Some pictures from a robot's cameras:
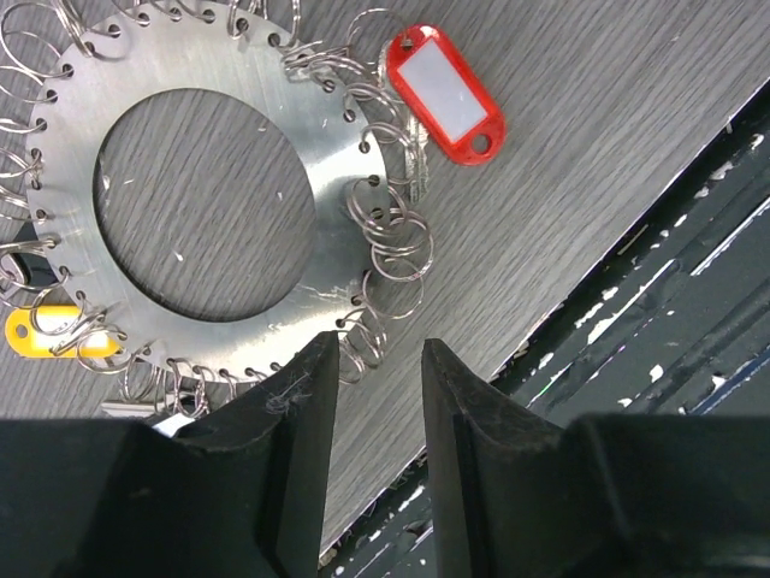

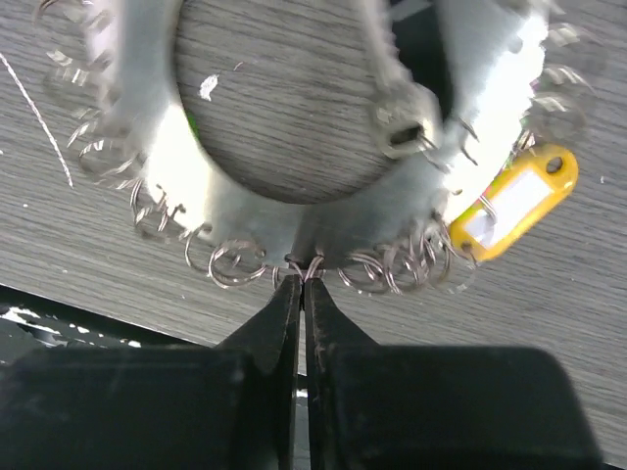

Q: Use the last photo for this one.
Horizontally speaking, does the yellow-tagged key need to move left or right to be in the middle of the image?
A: Left
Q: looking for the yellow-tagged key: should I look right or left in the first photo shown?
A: Left
